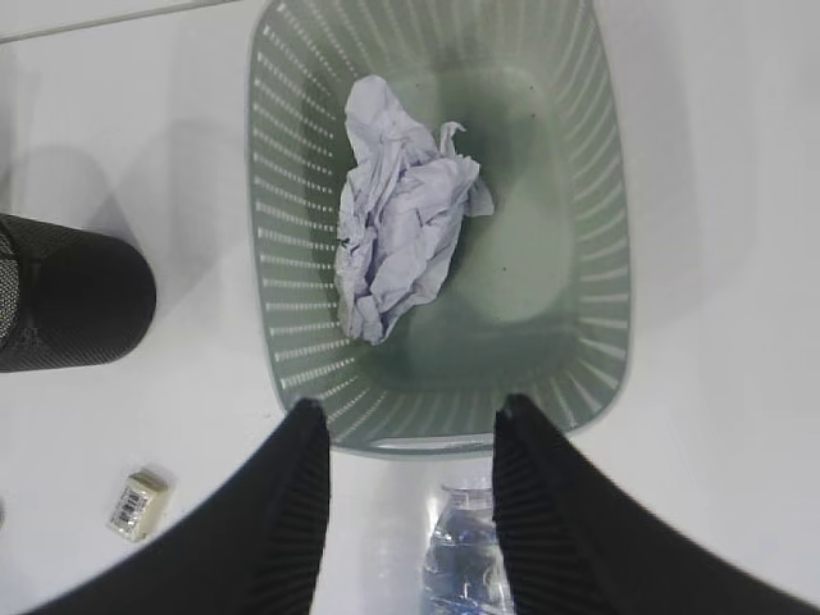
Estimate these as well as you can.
Would the gripper have to move left or right to meet the sage-green basket at [604, 256]?
right
Euclidean distance, fingertips → the waste paper at [396, 226] (mm)? Roughly is fine. Just the number.
198
If the hand keeps moving straight where it points, how far until the fingertips are level with the eraser at [139, 502] (mm)? Roughly is fine. Just the number.
182
Forward distance along the gripper's pointing direction, fingertips to the sage-green basket at [604, 256] (mm)? Roughly is fine. Just the number.
162
